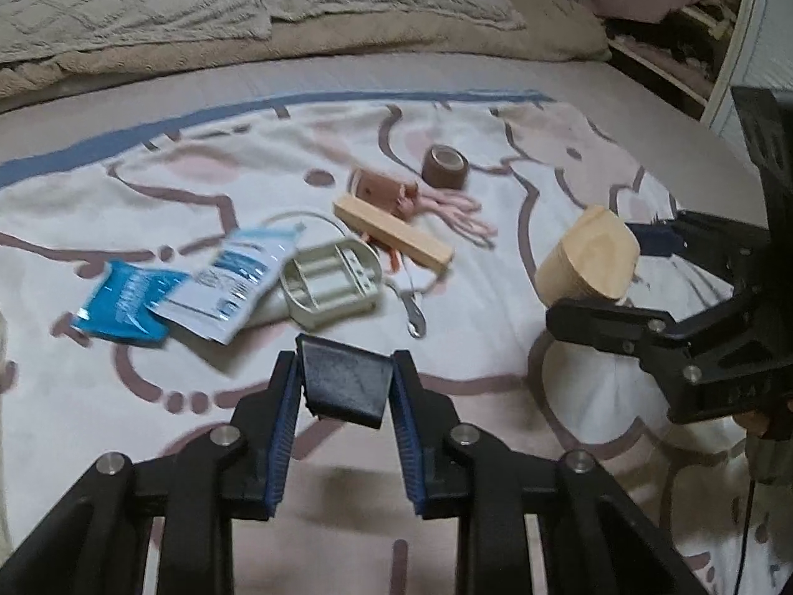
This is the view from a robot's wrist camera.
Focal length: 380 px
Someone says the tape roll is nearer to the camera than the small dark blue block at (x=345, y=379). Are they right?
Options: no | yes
no
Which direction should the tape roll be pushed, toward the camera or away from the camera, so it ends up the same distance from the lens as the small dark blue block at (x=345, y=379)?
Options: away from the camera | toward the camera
toward the camera
